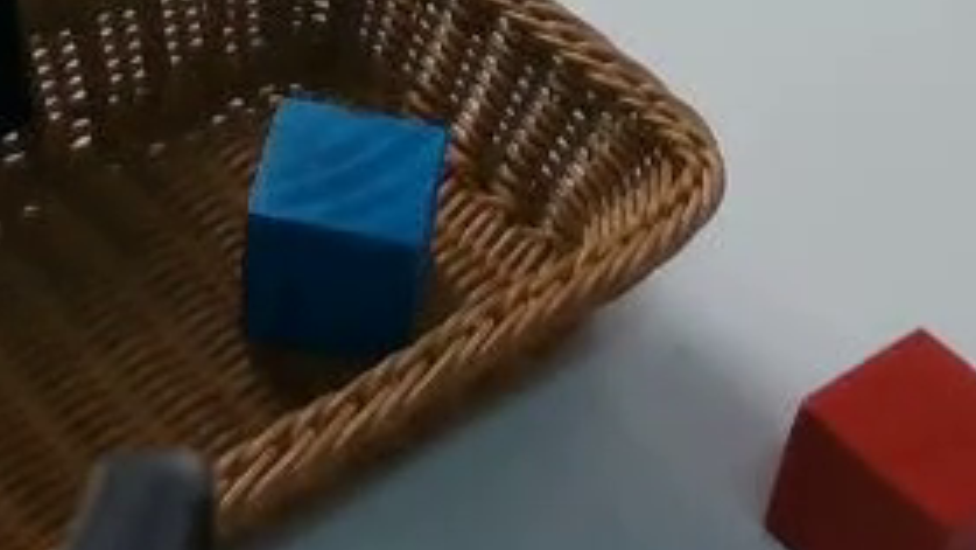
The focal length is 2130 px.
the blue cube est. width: 4.9 cm
